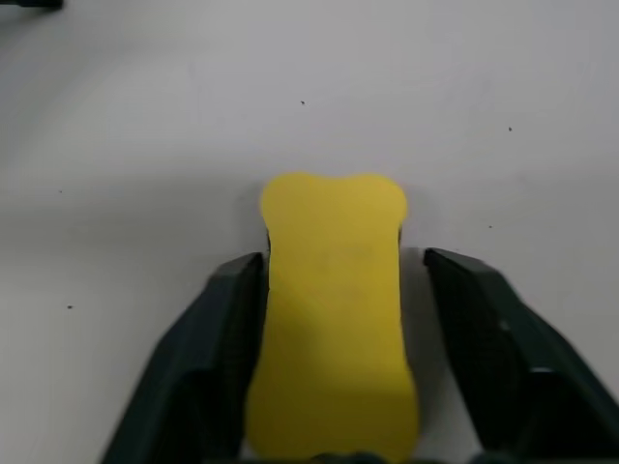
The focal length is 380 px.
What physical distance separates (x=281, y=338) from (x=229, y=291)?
0.02m

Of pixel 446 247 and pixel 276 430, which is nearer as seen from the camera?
pixel 276 430

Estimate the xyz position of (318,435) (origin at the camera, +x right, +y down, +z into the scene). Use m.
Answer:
(0.003, 0.039, 0.072)

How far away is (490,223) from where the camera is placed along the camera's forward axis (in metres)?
0.11

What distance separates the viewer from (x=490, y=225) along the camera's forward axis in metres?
0.11

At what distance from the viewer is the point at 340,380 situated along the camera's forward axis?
0.08 metres

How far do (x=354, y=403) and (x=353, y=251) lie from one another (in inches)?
1.35

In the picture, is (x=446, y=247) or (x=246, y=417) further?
(x=446, y=247)

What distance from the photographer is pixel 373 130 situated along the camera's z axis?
0.13 m

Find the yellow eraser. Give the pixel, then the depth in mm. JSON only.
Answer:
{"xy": [334, 309], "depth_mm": 85}

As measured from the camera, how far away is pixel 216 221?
0.373 feet

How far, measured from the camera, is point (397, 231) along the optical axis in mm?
97

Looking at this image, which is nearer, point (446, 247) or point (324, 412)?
point (324, 412)

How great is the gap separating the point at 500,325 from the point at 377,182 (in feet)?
0.16

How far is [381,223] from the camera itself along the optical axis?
0.320 feet

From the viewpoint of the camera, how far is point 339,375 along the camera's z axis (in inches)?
3.06

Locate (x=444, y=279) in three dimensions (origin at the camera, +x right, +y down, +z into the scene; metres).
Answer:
(0.035, 0.012, 0.094)
